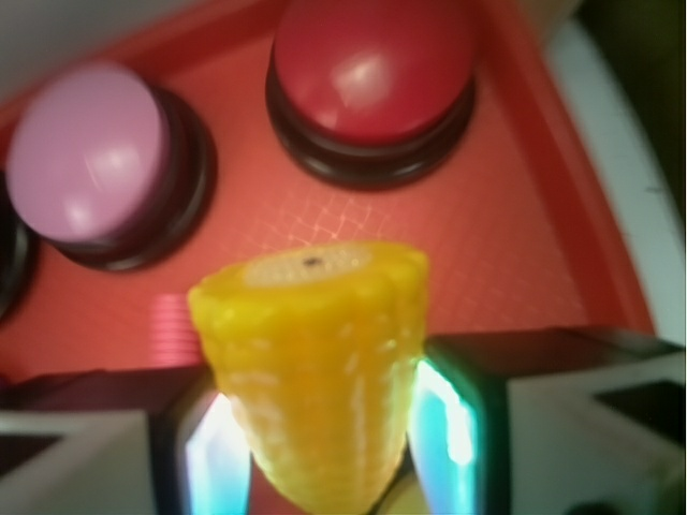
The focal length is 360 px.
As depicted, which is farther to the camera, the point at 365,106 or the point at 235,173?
the point at 235,173

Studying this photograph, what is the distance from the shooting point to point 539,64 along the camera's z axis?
0.133 meters

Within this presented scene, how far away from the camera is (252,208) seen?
15.3 cm

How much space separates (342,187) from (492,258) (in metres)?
0.068

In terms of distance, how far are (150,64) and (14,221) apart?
94 millimetres

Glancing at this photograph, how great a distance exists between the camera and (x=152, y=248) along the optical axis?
145mm

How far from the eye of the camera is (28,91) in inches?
6.32

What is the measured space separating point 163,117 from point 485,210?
131mm

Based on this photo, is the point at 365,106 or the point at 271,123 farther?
the point at 271,123

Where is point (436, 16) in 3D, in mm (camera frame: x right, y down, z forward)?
(37, -83, 114)

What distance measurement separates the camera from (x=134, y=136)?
125 millimetres

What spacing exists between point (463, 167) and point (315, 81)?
2.83 inches

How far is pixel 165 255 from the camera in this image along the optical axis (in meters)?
0.153

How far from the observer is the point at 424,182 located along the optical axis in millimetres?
148

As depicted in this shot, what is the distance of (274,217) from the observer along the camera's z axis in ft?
0.499

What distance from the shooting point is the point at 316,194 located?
152 millimetres

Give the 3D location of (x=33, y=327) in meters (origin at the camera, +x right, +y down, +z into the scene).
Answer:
(-0.140, 0.031, 0.158)

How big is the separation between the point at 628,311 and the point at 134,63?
0.230 meters

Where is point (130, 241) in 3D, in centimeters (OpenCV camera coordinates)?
(-7.8, -0.8, 13.8)

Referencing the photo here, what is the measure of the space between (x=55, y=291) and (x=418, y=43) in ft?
0.607
